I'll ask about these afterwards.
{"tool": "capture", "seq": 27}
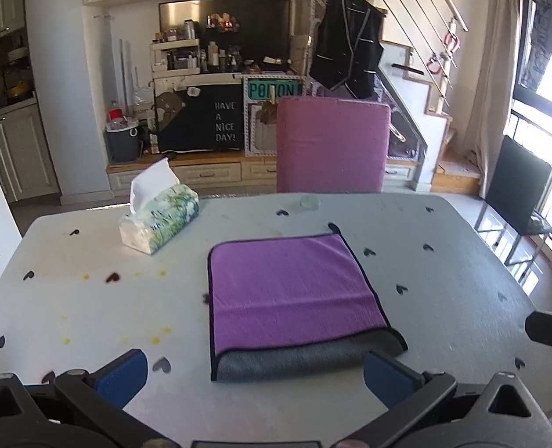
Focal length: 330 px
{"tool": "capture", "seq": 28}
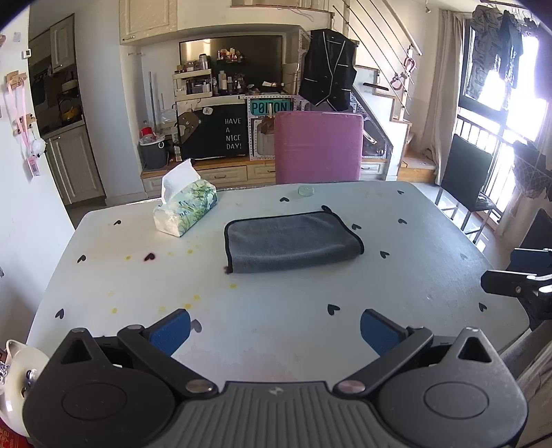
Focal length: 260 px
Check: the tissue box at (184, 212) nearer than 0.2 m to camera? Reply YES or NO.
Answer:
NO.
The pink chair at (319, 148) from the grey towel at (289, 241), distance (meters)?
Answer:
1.61
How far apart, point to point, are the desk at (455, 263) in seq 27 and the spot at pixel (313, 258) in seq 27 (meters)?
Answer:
0.33
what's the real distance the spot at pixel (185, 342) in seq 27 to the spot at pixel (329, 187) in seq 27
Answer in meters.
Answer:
1.84
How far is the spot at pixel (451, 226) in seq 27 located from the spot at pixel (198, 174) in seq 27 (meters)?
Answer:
1.85
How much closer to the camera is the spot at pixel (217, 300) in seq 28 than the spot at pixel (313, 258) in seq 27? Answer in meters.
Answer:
0.17
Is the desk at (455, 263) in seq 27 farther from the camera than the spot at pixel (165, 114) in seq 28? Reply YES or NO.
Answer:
NO.
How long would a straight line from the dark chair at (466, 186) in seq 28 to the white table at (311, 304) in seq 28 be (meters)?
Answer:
1.75
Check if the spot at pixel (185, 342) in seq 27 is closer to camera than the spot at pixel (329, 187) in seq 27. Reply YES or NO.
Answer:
YES.
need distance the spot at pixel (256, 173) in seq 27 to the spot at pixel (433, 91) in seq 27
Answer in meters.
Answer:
1.51
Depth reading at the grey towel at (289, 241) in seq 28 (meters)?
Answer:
0.59
